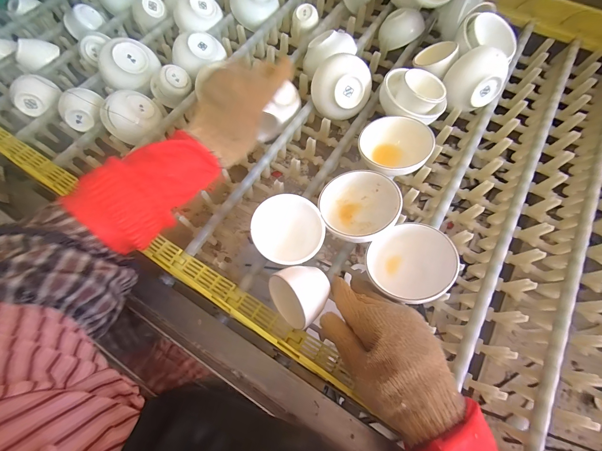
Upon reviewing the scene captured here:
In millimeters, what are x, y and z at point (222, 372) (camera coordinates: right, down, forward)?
(-95, 177, 324)

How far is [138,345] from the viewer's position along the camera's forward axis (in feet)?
1.10

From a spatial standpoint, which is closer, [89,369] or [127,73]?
[89,369]

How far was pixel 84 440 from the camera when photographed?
161mm

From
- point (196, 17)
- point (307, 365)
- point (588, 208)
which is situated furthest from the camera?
point (196, 17)

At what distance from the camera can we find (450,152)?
533 millimetres

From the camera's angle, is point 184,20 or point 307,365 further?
point 184,20

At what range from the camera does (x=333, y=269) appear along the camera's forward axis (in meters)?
0.40

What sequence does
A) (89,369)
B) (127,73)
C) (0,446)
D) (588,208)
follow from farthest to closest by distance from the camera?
1. (127,73)
2. (588,208)
3. (89,369)
4. (0,446)

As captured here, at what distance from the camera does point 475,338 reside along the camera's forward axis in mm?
361

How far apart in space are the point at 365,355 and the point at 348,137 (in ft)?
1.22

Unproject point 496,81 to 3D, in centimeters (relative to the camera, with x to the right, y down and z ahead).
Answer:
(34.9, -25.7, 48.0)

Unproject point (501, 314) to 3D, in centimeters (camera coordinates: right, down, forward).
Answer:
(30.8, 13.8, 41.3)

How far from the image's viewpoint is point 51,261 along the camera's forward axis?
22.8 cm

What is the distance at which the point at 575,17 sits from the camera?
0.59m

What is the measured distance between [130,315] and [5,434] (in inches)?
8.11

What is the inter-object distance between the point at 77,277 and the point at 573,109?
857mm

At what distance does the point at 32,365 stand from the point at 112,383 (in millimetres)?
53

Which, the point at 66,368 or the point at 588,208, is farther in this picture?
the point at 588,208

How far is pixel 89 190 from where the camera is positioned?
0.28 meters

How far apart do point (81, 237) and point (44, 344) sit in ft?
0.38

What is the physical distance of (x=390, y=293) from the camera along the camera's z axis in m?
0.35

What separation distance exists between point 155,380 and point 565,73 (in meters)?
0.90
